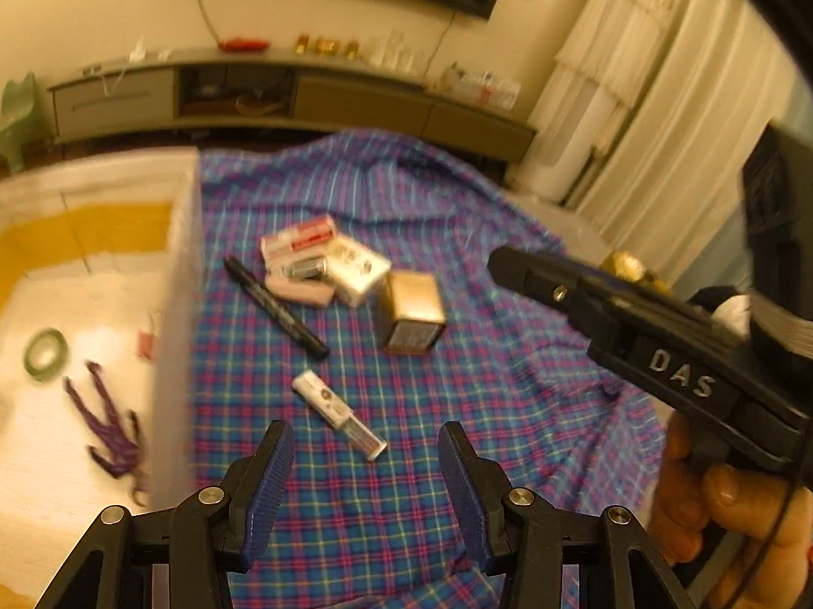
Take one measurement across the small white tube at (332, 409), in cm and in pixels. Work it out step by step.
Real size ≈ 8.1 cm
Opposite edges: (297, 376), (379, 454)
Apparent size = √((379 − 297)² + (454 − 376)²) = 113 px
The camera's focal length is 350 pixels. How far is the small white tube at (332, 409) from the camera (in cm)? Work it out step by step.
Depth = focal length × real size / apparent size = 350 × 8.1 / 113 = 25.1 cm
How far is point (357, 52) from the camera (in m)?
1.233
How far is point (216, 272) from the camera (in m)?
0.301
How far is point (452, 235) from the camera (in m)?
0.396
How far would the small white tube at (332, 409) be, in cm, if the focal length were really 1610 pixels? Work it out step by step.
Depth = focal length × real size / apparent size = 1610 × 8.1 / 113 = 115.4 cm
